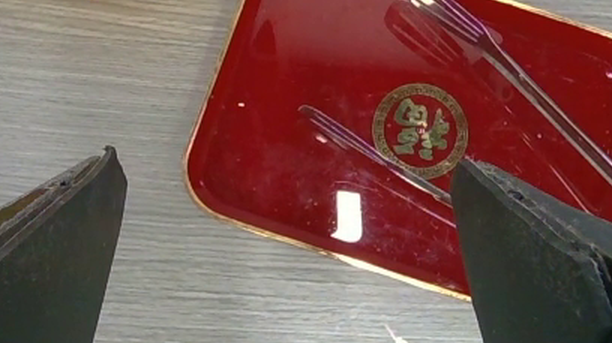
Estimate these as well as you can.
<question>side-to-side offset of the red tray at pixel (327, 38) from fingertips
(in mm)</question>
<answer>18 mm to the right</answer>
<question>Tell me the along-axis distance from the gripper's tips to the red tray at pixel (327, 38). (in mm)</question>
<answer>168 mm</answer>
